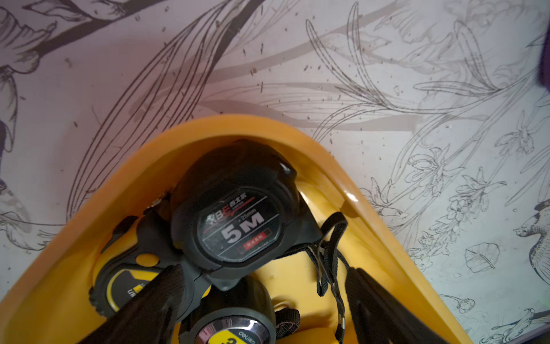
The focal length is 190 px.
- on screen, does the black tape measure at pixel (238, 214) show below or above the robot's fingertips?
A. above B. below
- A
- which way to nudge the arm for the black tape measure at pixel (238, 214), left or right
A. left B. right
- A
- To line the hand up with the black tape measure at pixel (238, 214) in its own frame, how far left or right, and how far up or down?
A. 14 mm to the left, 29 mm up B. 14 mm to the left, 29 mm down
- A
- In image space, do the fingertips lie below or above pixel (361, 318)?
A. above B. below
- A
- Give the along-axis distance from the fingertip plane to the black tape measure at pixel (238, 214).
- 10 mm.
